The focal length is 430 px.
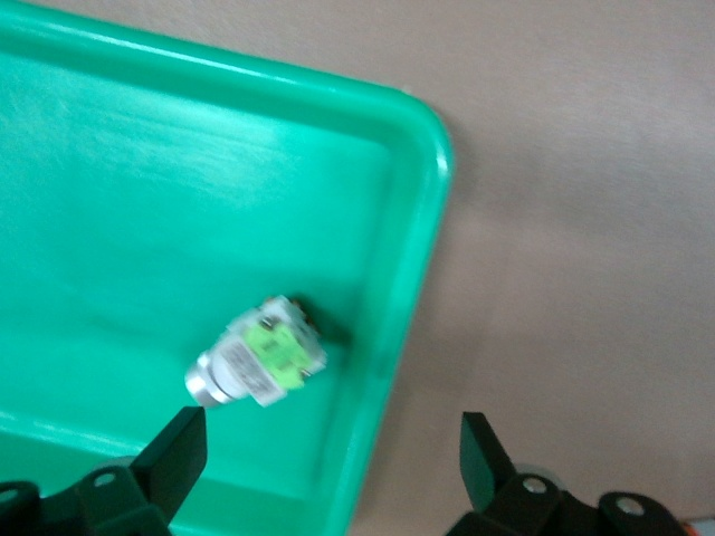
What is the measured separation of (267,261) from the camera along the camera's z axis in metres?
0.21

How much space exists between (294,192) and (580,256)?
0.448 ft

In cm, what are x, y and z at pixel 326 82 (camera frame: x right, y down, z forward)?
(-1.3, -7.1, 16.0)

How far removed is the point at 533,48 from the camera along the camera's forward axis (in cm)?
17.4

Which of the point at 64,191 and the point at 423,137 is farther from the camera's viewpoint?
the point at 64,191

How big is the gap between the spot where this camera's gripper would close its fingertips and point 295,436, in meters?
0.09

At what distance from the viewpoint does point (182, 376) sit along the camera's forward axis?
0.24m

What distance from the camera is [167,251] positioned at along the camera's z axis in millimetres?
212

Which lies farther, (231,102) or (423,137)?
(231,102)

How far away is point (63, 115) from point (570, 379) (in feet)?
0.91

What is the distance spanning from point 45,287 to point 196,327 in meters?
0.08

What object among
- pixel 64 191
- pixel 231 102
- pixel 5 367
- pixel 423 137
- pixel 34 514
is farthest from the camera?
pixel 5 367

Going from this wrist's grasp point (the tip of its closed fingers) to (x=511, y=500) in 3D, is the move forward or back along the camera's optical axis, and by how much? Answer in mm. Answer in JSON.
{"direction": "back", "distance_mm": 65}

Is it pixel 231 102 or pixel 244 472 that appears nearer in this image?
pixel 231 102

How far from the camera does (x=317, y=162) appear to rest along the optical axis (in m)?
0.19

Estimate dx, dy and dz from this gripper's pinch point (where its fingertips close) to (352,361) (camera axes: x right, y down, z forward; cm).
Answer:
(0.6, -1.7, 5.6)

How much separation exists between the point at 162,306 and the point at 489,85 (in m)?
0.19

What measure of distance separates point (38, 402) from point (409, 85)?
0.27 metres

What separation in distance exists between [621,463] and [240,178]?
0.25m

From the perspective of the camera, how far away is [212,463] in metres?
0.26

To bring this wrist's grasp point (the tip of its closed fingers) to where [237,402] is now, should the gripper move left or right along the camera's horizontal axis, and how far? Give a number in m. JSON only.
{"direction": "left", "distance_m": 0.058}

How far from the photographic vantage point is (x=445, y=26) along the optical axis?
0.568 feet

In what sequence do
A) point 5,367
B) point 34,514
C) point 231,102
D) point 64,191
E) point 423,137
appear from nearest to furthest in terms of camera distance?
1. point 34,514
2. point 423,137
3. point 231,102
4. point 64,191
5. point 5,367

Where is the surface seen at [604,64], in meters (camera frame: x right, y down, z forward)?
(0.099, -0.085, 0.174)

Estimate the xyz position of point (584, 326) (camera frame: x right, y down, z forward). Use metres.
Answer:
(0.111, 0.027, 0.214)

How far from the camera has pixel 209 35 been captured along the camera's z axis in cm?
17.9

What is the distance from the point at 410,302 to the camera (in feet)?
0.61
